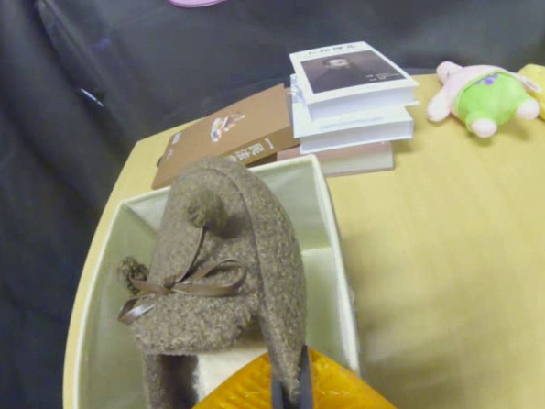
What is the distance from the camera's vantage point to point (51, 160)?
645 millimetres

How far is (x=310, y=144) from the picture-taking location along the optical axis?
0.433 metres

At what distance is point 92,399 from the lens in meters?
0.154

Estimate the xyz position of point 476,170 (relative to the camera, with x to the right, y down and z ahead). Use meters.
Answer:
(0.308, -0.071, 0.382)

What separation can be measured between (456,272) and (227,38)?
0.820 meters

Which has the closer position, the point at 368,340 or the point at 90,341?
the point at 90,341

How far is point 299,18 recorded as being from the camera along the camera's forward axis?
65.6cm

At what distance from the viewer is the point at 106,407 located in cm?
16.0

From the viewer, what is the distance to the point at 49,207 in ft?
2.034

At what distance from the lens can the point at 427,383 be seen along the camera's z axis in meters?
0.227

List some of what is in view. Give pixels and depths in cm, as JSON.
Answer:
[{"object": "plush toy", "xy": [500, 99], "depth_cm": 35.1}, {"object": "open white storage box", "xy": [97, 337], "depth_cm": 19.3}, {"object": "fuzzy brown shoe", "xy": [224, 265], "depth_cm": 14.8}]

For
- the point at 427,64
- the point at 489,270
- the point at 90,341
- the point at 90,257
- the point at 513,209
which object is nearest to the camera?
the point at 90,341

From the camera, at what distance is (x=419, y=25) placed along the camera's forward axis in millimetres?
607

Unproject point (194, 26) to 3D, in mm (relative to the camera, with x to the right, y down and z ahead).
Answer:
(-223, -570, 670)

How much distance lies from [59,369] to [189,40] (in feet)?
3.373

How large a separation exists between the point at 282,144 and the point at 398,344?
1.162ft

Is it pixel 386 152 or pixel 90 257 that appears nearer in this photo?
pixel 386 152

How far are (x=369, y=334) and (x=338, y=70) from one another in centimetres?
47.2
